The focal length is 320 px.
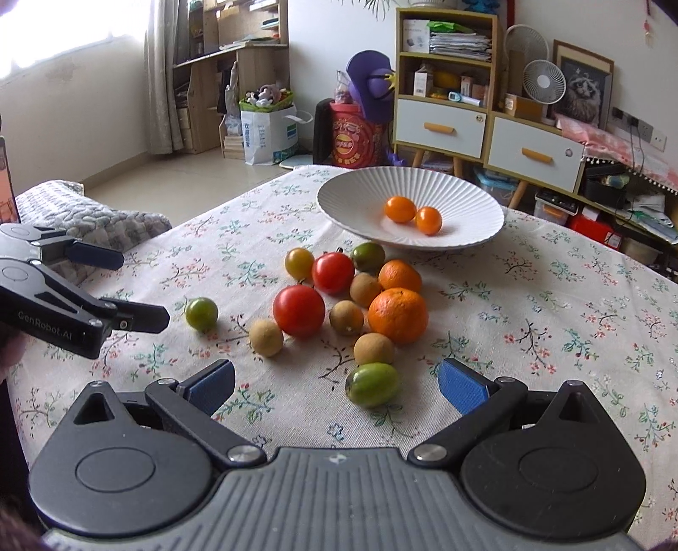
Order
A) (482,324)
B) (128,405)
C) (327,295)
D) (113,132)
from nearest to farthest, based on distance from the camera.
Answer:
(128,405) → (482,324) → (327,295) → (113,132)

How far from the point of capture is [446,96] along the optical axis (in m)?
1.01

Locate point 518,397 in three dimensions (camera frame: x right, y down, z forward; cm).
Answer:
(5.1, 3.1, 7.4)

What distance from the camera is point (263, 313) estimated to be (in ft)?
0.82

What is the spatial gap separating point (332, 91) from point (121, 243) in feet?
4.92

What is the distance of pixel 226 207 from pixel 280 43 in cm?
161.2

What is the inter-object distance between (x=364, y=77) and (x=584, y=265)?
3.897 ft

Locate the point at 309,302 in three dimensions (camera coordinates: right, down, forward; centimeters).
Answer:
(-1.8, 1.0, 21.9)

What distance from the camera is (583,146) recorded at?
75.2cm

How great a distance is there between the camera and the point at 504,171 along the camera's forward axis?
998 millimetres

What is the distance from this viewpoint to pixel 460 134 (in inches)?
39.79

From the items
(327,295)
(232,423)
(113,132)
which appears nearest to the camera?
(232,423)

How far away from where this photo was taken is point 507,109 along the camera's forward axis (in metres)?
0.88

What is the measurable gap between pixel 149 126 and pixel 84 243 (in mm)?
2228

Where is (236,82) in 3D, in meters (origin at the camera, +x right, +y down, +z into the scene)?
(-0.536, -1.105, 1.373)

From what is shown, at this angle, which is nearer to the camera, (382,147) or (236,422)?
(236,422)

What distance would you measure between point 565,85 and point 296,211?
1.14 m

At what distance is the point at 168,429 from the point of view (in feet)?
0.23

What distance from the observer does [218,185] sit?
138.0 cm

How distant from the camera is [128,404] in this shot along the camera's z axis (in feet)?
0.23

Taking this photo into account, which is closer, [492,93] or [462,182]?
[462,182]

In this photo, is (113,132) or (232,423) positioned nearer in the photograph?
(232,423)

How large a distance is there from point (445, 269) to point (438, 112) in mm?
994
